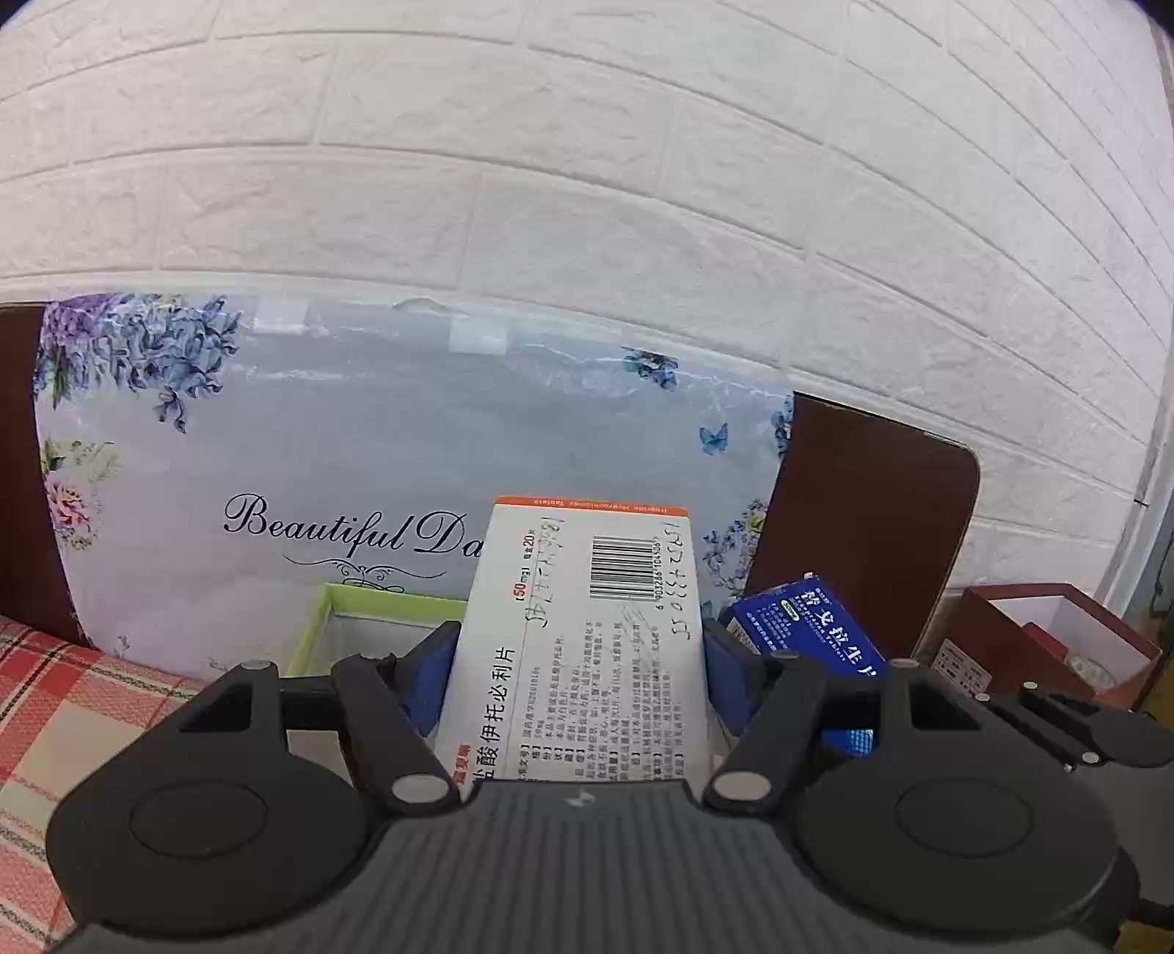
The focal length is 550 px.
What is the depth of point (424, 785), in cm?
6.1
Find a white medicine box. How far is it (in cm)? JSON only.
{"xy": [580, 646], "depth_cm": 13.2}
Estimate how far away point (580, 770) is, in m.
0.107
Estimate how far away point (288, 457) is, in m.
0.262
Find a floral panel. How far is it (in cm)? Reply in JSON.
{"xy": [367, 441], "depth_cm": 26.7}
